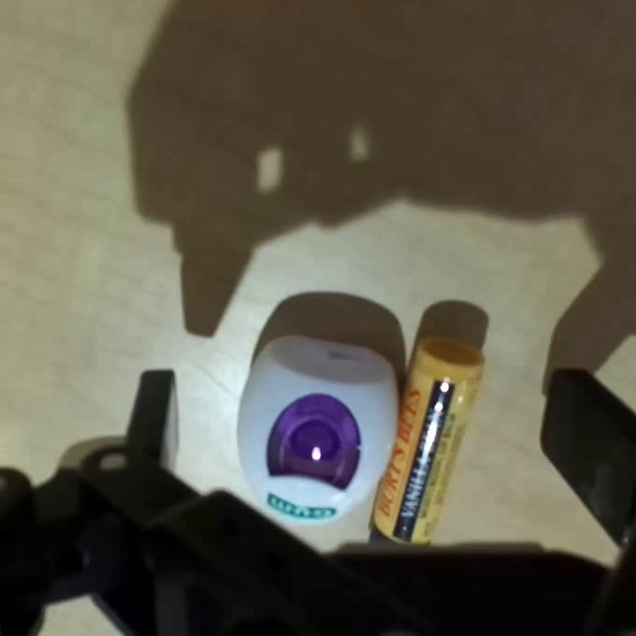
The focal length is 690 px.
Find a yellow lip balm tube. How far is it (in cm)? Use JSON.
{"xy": [432, 430], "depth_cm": 16.0}
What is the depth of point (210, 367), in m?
0.182
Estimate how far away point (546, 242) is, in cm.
15.4
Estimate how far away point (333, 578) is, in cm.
8.0
